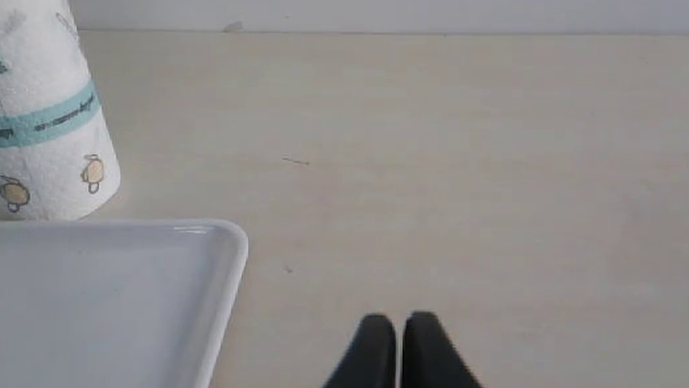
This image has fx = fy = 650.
How should I move, left or right, to get my gripper in line with the tray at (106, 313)? Tell me briefly.
Left!

Figure out whether the roll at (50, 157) lies left or right of the hand. Tell me briefly.
Looks like left.

would 20 centimeters of forward travel leave the gripper short of the roll
True or false?
true

Along the approach vector, what's the offset from the TCP to the tray in centimetres? Tell me briefly.
21 centimeters forward.

